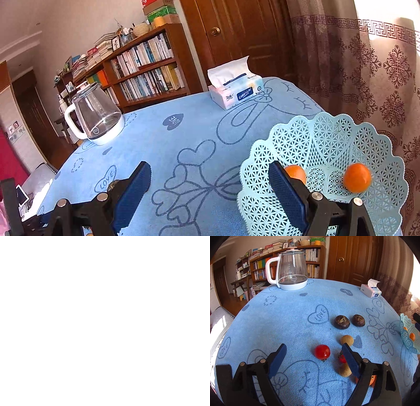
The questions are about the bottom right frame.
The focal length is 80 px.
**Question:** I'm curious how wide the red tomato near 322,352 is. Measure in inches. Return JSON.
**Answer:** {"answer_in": 1.1}

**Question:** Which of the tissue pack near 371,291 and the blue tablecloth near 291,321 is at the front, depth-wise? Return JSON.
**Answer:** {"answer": "blue tablecloth"}

